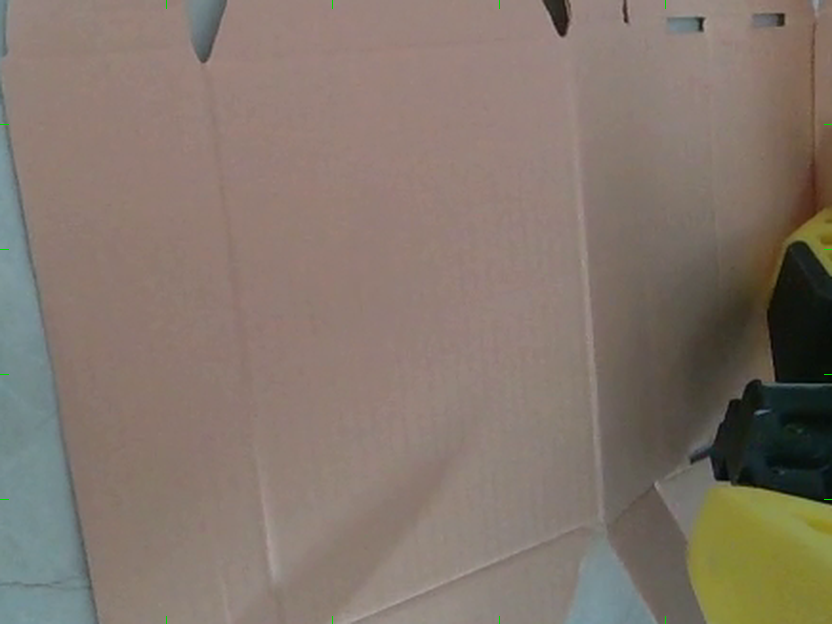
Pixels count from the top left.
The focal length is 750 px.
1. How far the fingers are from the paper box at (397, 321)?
About 10.6 centimetres.
